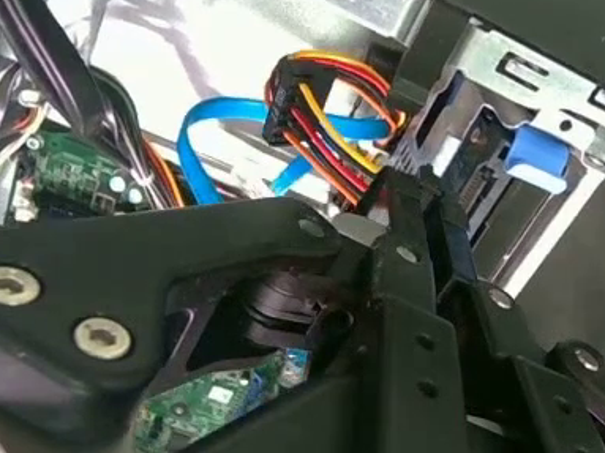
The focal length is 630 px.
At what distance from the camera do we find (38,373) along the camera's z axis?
0.065 m

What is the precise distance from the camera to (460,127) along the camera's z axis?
0.176 metres

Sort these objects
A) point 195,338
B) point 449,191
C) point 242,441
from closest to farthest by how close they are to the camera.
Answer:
1. point 242,441
2. point 195,338
3. point 449,191

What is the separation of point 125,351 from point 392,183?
91mm

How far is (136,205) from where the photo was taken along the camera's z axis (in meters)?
0.333

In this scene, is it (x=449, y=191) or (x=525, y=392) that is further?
(x=449, y=191)

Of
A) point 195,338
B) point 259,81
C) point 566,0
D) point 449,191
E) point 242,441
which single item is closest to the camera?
point 242,441

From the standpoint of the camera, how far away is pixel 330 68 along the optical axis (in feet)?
0.582

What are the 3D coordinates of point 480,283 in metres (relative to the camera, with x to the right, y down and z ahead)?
(0.037, 0.012, 0.128)

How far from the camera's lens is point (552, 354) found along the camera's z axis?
112 mm

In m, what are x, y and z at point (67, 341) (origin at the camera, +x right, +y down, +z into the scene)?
(-0.025, 0.012, 0.069)

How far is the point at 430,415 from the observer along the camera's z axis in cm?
7.4

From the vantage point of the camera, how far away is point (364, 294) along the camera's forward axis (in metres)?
0.106

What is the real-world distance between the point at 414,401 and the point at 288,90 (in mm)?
106

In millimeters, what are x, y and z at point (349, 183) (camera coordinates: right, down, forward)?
(13, -11, 166)

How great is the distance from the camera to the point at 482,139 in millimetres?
176

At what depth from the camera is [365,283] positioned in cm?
10.9

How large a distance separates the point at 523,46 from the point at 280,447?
10.7 cm

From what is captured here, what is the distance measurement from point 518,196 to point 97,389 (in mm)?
138

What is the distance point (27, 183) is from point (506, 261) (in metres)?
0.252

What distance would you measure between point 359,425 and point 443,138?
11.7cm

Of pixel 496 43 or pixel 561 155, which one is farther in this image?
pixel 561 155

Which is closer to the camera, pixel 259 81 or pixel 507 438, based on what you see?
pixel 507 438
